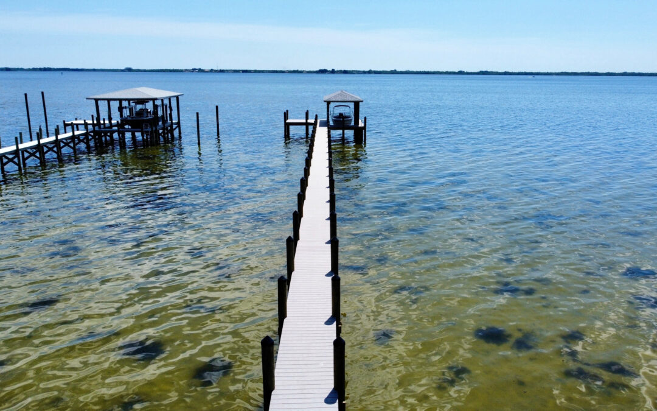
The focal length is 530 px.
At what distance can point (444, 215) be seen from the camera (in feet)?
62.6

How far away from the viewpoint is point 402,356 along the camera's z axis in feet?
33.1

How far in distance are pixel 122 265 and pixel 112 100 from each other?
63.9 feet

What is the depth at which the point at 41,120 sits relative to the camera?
52594 mm

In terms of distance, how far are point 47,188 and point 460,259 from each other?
18.3 meters

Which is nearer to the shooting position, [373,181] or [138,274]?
[138,274]

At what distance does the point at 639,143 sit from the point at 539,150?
376 inches

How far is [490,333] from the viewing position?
10898 millimetres

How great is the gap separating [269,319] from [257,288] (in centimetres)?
168

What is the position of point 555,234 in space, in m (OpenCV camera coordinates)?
(7.27, 0.92, 16.89)

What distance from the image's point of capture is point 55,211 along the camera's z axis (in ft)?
63.1

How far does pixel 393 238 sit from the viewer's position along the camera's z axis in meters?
16.5

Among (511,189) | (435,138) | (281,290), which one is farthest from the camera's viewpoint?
(435,138)

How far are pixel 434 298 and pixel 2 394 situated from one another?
29.1ft

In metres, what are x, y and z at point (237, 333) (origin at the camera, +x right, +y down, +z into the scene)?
(-1.88, 2.64, 10.89)

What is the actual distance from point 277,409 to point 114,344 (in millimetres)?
4601

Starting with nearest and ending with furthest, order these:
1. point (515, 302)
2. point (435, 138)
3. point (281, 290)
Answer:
point (281, 290) → point (515, 302) → point (435, 138)

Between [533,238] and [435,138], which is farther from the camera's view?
[435,138]

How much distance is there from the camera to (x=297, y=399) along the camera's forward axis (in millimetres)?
7707

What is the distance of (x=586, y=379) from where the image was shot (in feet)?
30.6

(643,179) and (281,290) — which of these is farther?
(643,179)

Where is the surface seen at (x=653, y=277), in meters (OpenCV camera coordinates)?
(8.35, 1.86, 13.52)

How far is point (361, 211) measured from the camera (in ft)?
64.7
